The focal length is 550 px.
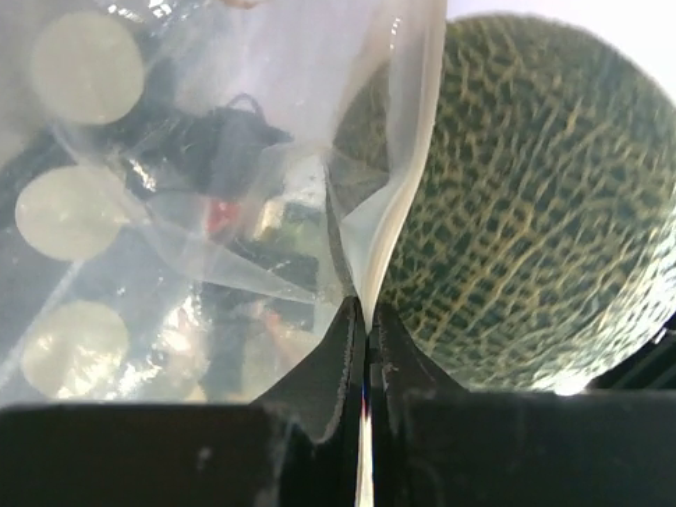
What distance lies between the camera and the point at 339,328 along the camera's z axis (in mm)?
114

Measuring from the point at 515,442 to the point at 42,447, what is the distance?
0.091 feet

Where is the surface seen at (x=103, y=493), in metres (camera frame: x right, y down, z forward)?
(-0.013, 0.013, 0.032)

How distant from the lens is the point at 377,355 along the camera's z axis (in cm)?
9.8

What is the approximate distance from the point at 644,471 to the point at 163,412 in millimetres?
29

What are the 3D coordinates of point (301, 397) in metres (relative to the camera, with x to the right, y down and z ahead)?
(-0.005, 0.021, 0.079)

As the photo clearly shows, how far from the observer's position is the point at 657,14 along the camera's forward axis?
66.5cm

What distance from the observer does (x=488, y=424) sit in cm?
3.3

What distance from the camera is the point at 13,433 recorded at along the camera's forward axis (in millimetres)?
35

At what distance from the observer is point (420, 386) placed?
84 mm

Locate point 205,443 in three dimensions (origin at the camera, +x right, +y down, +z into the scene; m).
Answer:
(-0.008, 0.011, 0.033)

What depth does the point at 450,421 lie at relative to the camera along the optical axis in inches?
1.30

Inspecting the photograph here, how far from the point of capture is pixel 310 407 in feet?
0.247

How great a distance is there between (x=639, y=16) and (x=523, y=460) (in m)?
0.810

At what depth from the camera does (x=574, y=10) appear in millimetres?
677

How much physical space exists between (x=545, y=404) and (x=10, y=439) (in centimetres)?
3.3
